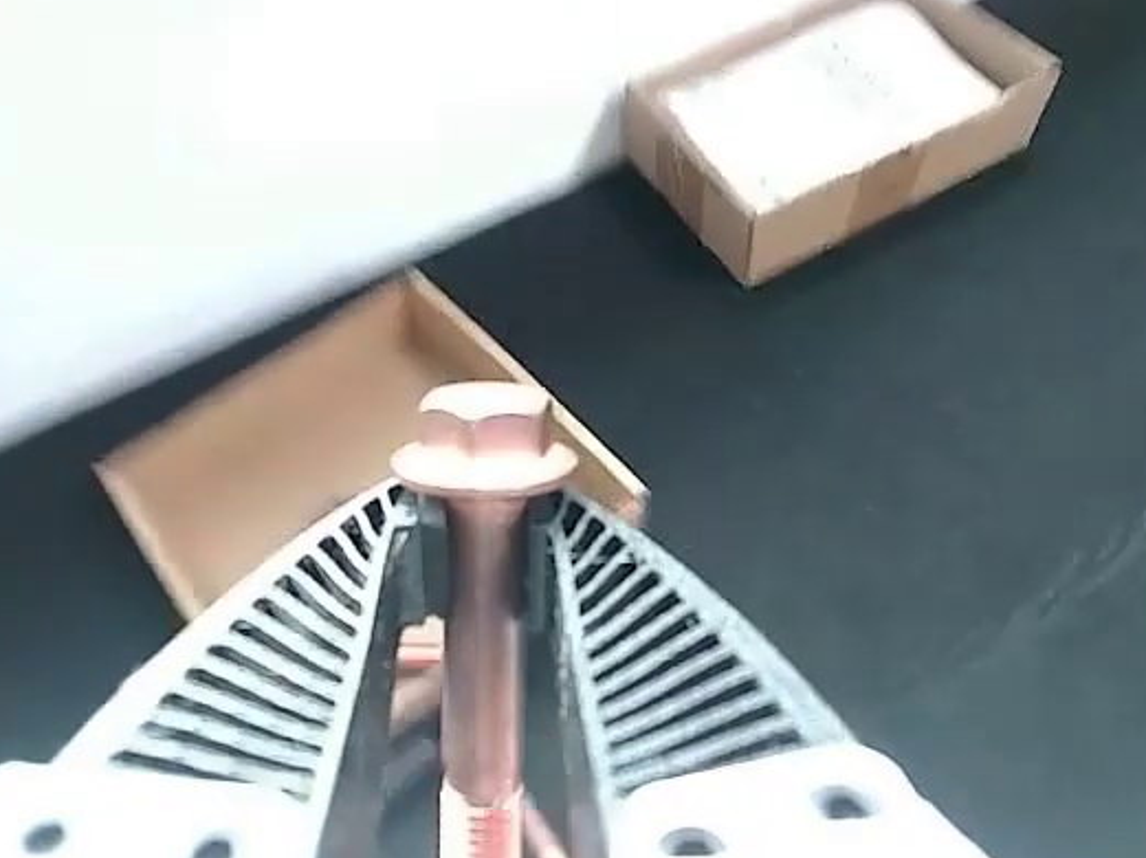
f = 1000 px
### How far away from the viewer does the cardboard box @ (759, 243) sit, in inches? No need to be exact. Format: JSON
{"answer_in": 19}

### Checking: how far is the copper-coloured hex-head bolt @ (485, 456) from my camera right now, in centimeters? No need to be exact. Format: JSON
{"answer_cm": 12}

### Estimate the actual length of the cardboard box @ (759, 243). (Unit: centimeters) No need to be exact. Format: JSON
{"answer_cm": 21}

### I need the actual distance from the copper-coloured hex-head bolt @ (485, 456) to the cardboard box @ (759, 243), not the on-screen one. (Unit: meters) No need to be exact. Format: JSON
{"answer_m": 0.38}

